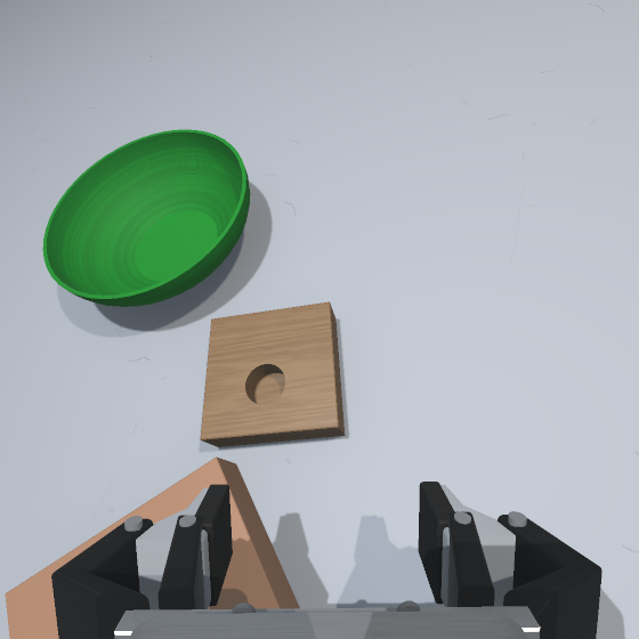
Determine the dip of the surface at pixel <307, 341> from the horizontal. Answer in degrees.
0
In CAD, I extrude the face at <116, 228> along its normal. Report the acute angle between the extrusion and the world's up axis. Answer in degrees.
35
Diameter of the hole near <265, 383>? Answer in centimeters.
2.1
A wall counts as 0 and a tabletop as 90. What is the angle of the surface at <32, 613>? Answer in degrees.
90
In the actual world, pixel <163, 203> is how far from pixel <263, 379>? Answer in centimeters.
17.2
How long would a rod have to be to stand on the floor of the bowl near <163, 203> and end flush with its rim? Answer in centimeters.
4.1
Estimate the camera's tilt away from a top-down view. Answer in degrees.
30
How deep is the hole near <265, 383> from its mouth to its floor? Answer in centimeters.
1.4
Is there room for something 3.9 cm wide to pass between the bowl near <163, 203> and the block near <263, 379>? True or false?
False
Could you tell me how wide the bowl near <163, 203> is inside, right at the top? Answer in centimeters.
13.3
